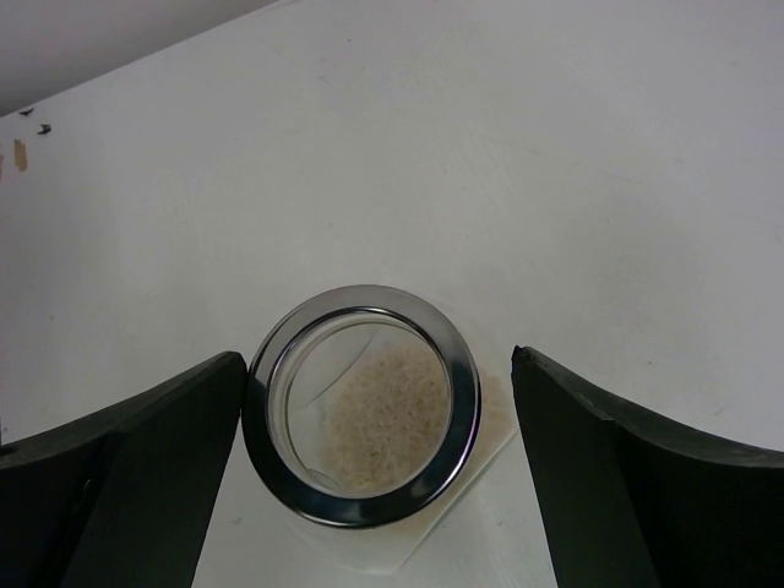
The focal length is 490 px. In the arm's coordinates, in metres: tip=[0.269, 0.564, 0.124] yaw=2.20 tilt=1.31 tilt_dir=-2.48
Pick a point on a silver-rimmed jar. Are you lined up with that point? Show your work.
Silver-rimmed jar: at (314, 346)
Going straight down, the gripper lands at: (406, 414)
Offset right in the image ≈ -0.019 m
Offset up in the image ≈ 0.003 m
Image right, in the arm's axes = (cos(yaw), sin(yaw)) = (cos(2.20), sin(2.20)) = (-0.589, 0.808)
Image up, in the arm's axes = (-sin(yaw), cos(yaw)) = (-0.808, -0.589)
Move = offset right × image right + offset up × image up = -0.019 × (-0.589, 0.808) + 0.003 × (-0.808, -0.589) = (0.009, -0.017) m
New position = tip + move = (0.269, 0.564) + (0.009, -0.017) = (0.278, 0.547) m
Length of the move = √(0.009² + (-0.017)²) = 0.019 m
Lined up (within 0.02 m)? 0.019 < 0.02, so yes
